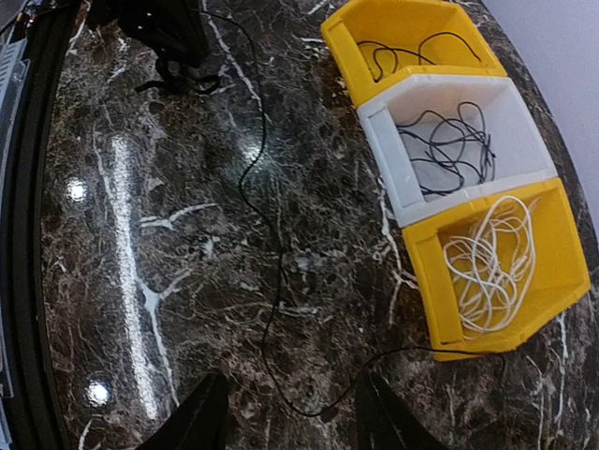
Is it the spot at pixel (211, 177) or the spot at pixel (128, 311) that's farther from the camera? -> the spot at pixel (211, 177)
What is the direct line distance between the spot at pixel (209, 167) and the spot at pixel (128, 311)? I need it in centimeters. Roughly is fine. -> 15 centimeters
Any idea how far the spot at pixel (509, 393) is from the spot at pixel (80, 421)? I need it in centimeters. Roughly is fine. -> 43 centimeters
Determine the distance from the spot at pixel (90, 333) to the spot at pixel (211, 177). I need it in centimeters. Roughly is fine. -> 18 centimeters
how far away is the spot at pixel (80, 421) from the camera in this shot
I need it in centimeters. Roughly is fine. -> 21 centimeters
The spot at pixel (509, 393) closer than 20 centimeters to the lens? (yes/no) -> no
